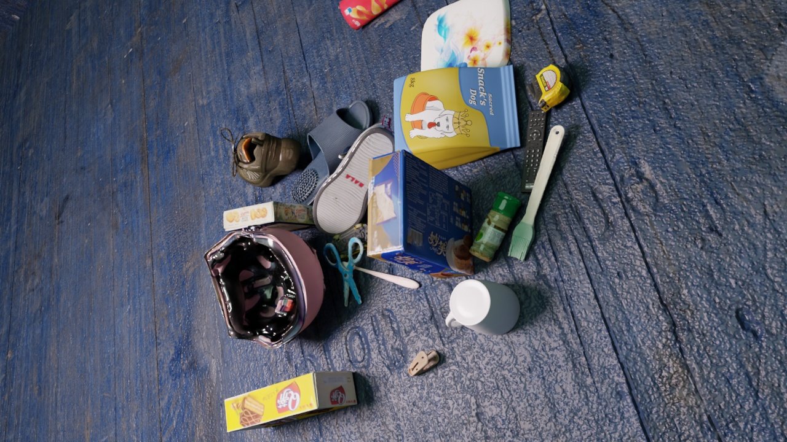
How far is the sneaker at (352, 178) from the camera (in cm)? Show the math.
Edge pixels: (379, 123), (328, 233)
Physical size across the view: about 23.4 cm
Apparent size = sqrt((379 - 328)^2 + (233 - 123)^2) = 121 px
Focal length: about 560 px
Depth = focal length * physical size / apparent size = 560 * 23.4 / 121 = 108.3 cm
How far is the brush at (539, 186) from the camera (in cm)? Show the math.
Edge pixels: (562, 126), (514, 258)
Physical size across the view: about 21.8 cm
Apparent size = sqrt((562 - 514)^2 + (258 - 126)^2) = 140 px
Depth = focal length * physical size / apparent size = 560 * 21.8 / 140 = 87.2 cm
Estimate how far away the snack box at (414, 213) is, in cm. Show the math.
Edge pixels: (411, 153), (411, 269)
Physical size across the view: about 18.3 cm
Apparent size = 269 - 153 = 116 px
Depth = focal length * physical size / apparent size = 560 * 18.3 / 116 = 88.3 cm
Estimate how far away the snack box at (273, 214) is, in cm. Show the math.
Edge pixels: (223, 217), (312, 215)
Physical size across the view: about 18.0 cm
Apparent size = sqrt((312 - 223)^2 + (217 - 215)^2) = 89 px
Depth = focal length * physical size / apparent size = 560 * 18.0 / 89 = 113.3 cm
